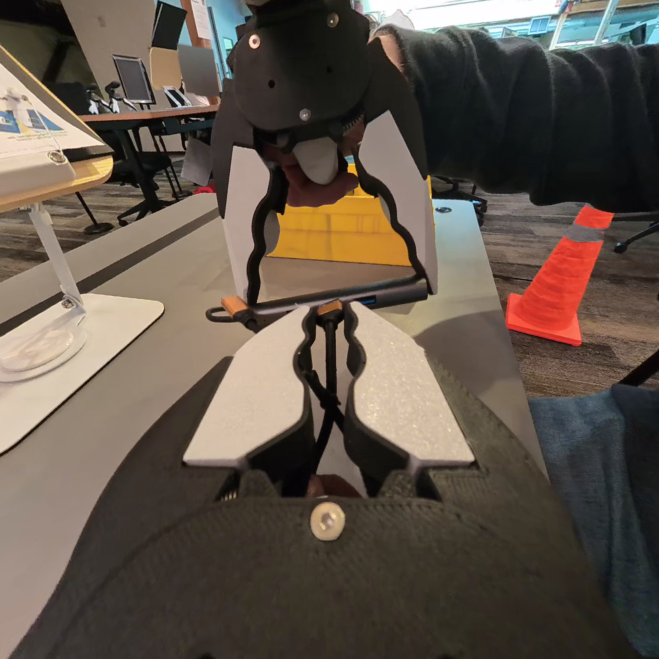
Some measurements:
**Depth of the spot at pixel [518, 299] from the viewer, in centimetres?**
142.2 centimetres

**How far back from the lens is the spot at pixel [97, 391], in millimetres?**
270 millimetres

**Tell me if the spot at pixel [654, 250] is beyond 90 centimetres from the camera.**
yes

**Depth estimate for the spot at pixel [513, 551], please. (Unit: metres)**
0.045 metres

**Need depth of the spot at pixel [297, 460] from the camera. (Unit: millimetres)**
73 millimetres

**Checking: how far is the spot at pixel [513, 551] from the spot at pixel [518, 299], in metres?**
1.678 metres

